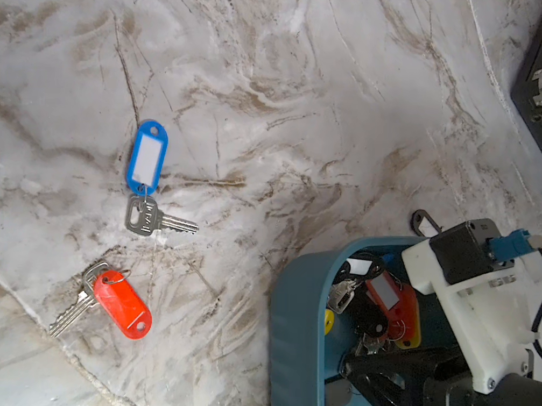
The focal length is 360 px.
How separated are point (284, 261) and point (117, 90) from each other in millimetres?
171

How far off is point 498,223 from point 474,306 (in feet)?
0.927

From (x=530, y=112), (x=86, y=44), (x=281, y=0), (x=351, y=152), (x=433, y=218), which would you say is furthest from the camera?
(x=530, y=112)

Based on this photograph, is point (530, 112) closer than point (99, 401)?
No

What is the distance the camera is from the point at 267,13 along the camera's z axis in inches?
12.11

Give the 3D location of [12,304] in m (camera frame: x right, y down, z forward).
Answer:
(-0.144, 0.053, 0.172)

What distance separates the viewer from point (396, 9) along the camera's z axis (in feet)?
1.333

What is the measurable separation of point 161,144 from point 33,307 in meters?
0.125

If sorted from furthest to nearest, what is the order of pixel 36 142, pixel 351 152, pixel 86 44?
1. pixel 351 152
2. pixel 86 44
3. pixel 36 142

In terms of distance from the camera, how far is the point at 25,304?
176 millimetres

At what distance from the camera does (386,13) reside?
0.396 metres

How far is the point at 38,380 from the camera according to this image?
0.575ft

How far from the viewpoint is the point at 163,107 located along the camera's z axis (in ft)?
0.801

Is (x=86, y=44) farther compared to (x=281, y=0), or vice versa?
(x=281, y=0)

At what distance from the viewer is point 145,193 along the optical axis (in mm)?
226

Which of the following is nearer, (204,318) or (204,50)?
(204,318)

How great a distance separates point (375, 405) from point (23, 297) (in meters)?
0.262

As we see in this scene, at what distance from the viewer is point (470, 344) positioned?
237mm

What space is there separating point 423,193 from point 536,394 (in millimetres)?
211

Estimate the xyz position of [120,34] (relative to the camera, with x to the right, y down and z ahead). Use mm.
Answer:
(-98, -102, 231)

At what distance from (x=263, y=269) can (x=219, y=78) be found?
137mm

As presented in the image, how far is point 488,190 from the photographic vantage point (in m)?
0.483

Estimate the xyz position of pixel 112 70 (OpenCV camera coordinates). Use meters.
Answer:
(-0.102, -0.080, 0.225)
